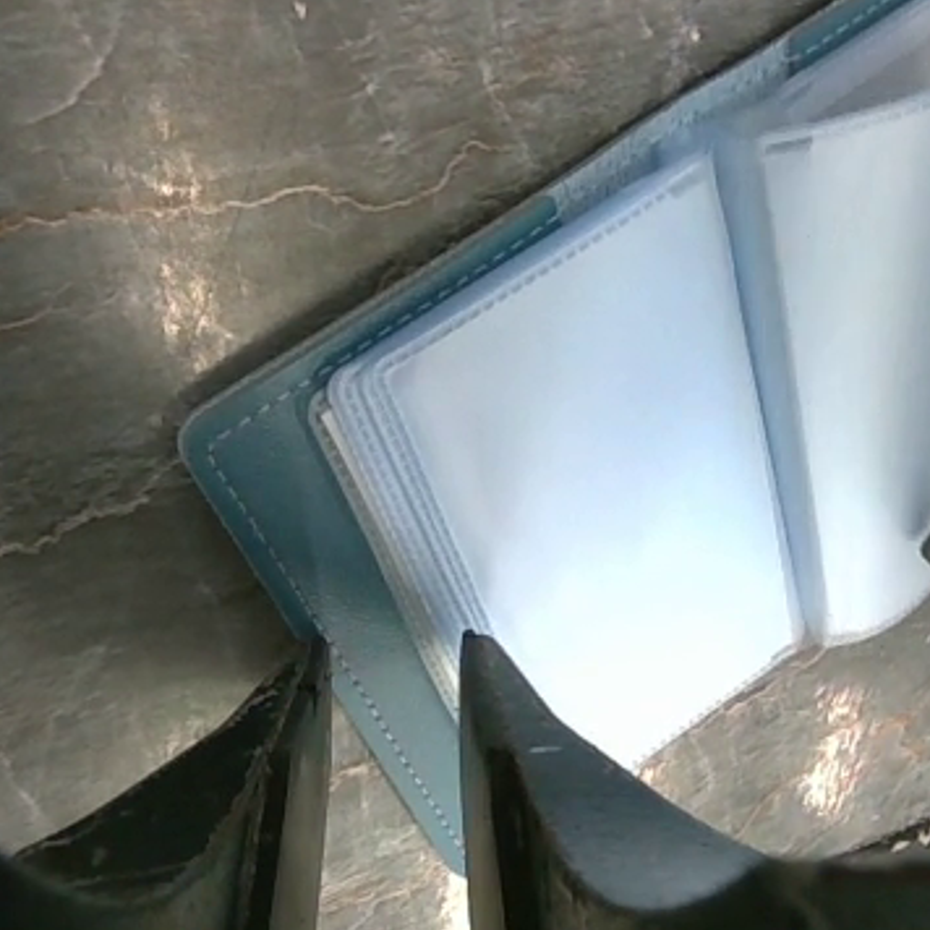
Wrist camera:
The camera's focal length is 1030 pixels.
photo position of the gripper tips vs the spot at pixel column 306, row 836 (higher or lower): Higher.
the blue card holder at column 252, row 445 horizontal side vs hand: Left.
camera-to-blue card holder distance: 13.1 centimetres.
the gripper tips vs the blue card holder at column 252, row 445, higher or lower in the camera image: Lower.
